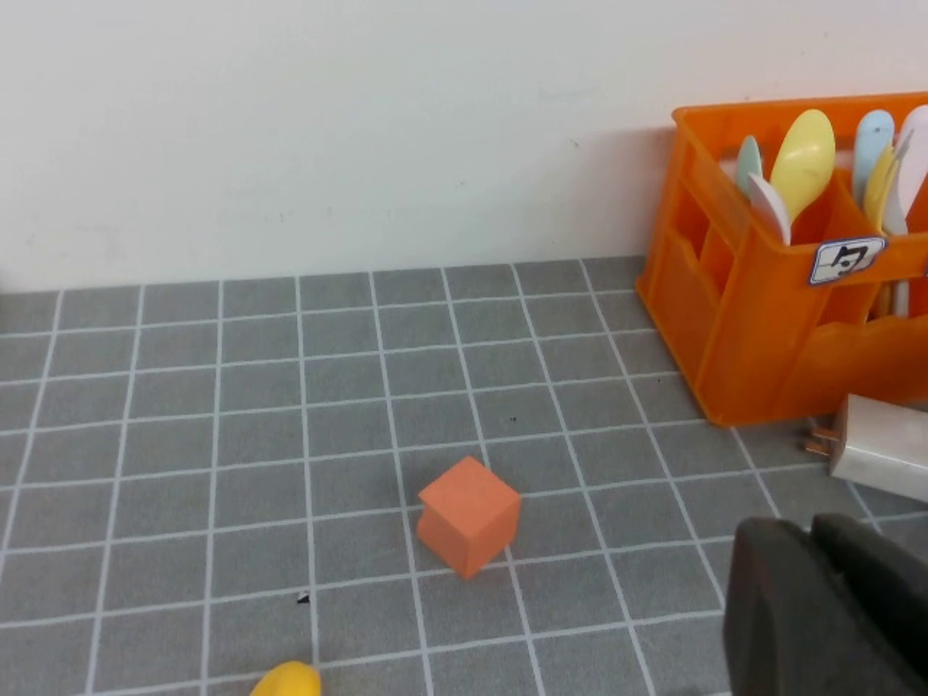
The real width of the small orange cube is roughly 0.050 meters.
A string stretched from the small orange cube @ (469, 522) to the orange cutlery holder @ (772, 341) would measure 0.193 meters.
The distance between the lens and the orange cutlery holder is 0.473 meters.
The distance from the camera to the small orange cube is 0.420 meters.
